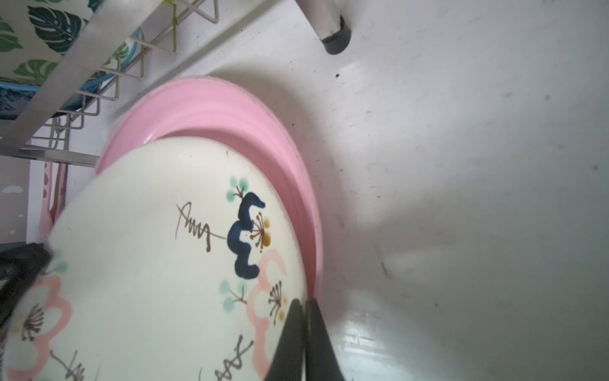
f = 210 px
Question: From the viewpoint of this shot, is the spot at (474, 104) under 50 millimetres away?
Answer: no

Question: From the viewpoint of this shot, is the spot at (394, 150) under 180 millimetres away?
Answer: yes

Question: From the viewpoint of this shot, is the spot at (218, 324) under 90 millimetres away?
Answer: no

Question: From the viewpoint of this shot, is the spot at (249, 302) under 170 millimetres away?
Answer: yes

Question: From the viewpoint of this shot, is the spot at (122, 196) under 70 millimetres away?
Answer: no

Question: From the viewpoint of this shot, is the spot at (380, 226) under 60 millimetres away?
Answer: no

